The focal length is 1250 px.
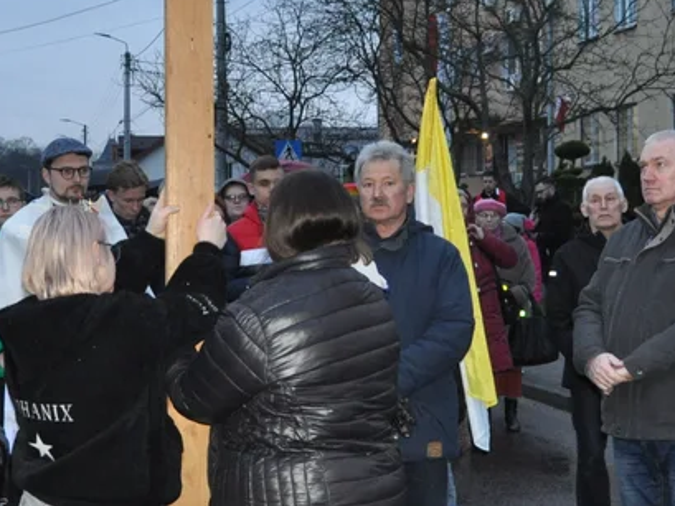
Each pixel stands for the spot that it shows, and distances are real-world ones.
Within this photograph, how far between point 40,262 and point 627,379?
2.44m

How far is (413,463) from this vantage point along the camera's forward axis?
523 cm

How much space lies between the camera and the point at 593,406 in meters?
7.14

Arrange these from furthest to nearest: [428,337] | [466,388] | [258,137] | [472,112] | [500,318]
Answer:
[258,137] > [472,112] > [500,318] > [466,388] > [428,337]

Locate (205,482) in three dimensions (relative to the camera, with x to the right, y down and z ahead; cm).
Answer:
(-39, 67, 371)

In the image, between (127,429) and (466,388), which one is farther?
(466,388)

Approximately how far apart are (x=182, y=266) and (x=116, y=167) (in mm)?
3761

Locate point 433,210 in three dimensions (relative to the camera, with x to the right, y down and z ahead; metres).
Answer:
(0.48, -0.22, 6.36)

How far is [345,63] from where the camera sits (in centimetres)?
2345

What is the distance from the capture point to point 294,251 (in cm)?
351

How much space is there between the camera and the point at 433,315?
517 centimetres

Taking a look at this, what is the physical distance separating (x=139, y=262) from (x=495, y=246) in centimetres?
391

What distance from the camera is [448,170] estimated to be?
6.41 meters

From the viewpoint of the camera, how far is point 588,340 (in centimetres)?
523

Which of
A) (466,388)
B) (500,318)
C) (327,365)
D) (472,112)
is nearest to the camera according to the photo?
(327,365)

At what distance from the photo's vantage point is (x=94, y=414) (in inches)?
138

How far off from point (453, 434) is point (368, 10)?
16.8 metres

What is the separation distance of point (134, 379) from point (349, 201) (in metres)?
0.79

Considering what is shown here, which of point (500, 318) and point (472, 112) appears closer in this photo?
point (500, 318)

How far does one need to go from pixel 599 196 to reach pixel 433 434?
8.02 feet

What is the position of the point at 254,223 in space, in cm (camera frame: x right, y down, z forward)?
(-54, -19, 806)

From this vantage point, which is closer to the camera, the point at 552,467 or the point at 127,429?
the point at 127,429

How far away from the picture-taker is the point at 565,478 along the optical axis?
8.80 m
